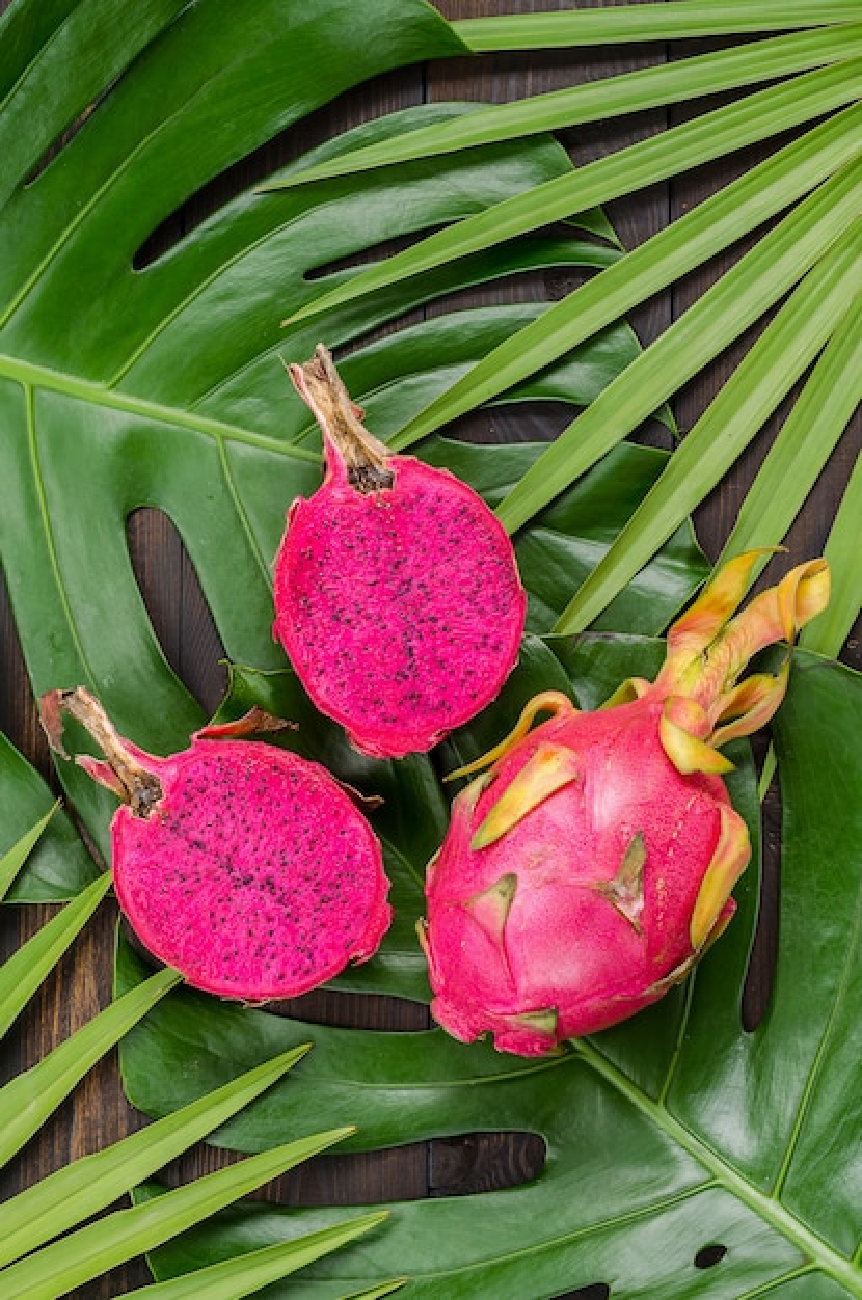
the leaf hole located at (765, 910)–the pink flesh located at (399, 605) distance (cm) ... 13.7
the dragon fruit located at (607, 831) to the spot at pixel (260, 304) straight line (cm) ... 18.2
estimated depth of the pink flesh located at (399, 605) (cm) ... 61.5
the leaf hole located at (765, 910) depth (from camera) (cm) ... 65.7
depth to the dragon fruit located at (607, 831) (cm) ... 57.4
